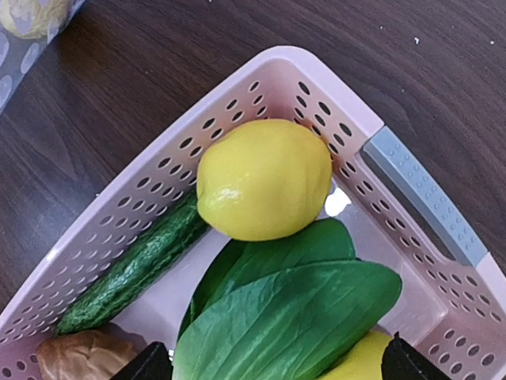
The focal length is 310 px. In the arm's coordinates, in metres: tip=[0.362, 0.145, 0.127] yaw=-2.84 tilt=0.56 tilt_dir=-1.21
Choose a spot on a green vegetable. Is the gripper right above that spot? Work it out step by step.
Green vegetable: at (278, 331)
Going straight down, the gripper lands at: (280, 323)
Gap right in the picture ≈ -0.001 m
Gap up in the picture ≈ -0.005 m
Picture right, in the arm's axes = (cos(yaw), sin(yaw)) = (cos(-2.84), sin(-2.84)) = (-0.955, -0.297)
Picture up, in the arm's axes = (-sin(yaw), cos(yaw)) = (0.297, -0.955)
Move = gap right × picture right + gap up × picture up = -0.001 × (-0.955, -0.297) + (-0.005) × (0.297, -0.955) = (-0.001, 0.005) m
Target = tip + move = (0.362, 0.145) + (-0.001, 0.005) = (0.361, 0.150) m
Length of the move = √((-0.001)² + 0.005²) = 0.005 m
Lined up (within 0.02 m)? 0.005 < 0.02, so yes
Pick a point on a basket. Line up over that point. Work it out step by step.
Basket: at (460, 313)
Going straight down, the gripper lands at: (280, 323)
Gap right in the picture ≈ 0.120 m
Gap up in the picture ≈ -0.016 m, ignoring height (the point only appears above the landing spot because of the viewpoint)
Picture right, in the arm's axes = (cos(yaw), sin(yaw)) = (cos(-2.84), sin(-2.84)) = (-0.955, -0.297)
Picture up, in the arm's axes = (-sin(yaw), cos(yaw)) = (0.297, -0.955)
Move = gap right × picture right + gap up × picture up = 0.120 × (-0.955, -0.297) + (-0.016) × (0.297, -0.955) = (-0.119, -0.020) m
Target = tip + move = (0.362, 0.145) + (-0.119, -0.020) = (0.243, 0.125) m
Length of the move = √((-0.119)² + (-0.020)²) = 0.121 m
Already lined up (within 0.02 m)? 0.121 ≥ 0.02, so no
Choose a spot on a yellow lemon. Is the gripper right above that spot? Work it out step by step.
Yellow lemon: at (263, 178)
Going straight down, the gripper lands at: (280, 323)
Gap right in the picture ≈ -0.007 m
Gap up in the picture ≈ 0.069 m
Picture right, in the arm's axes = (cos(yaw), sin(yaw)) = (cos(-2.84), sin(-2.84)) = (-0.955, -0.297)
Picture up, in the arm's axes = (-sin(yaw), cos(yaw)) = (0.297, -0.955)
Move = gap right × picture right + gap up × picture up = -0.007 × (-0.955, -0.297) + 0.069 × (0.297, -0.955) = (0.027, -0.064) m
Target = tip + move = (0.362, 0.145) + (0.027, -0.064) = (0.389, 0.081) m
Length of the move = √(0.027² + (-0.064)²) = 0.069 m
Lined up (within 0.02 m)? 0.069 ≥ 0.02, so no
